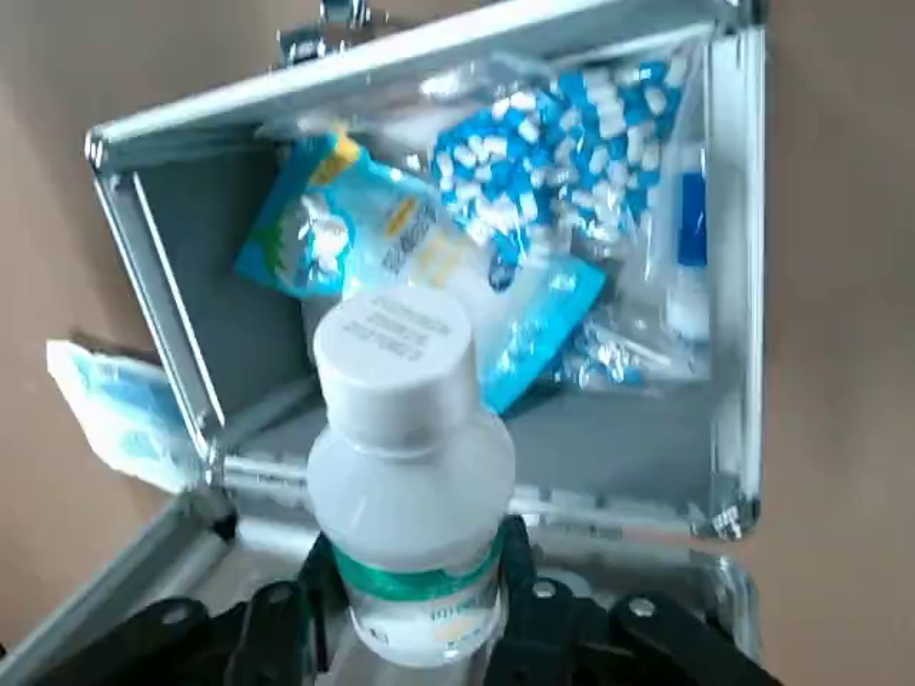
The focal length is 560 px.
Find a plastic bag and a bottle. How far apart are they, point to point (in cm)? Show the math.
Plastic bag: pixel (398, 229), depth ≈ 26.8 cm
Bottle: pixel (411, 465), depth ≈ 10.5 cm
Gap across the image ≈ 8.2 cm
Depth gap = 26.8 - 10.5 = 16.3 cm
Straight-line distance = sqrt(gap across the image^2 + depth gap^2) = sqrt(8.2^2 + 16.3^2) = 18.2 cm
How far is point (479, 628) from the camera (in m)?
0.138
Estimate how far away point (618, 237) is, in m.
0.238
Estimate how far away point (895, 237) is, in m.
0.222
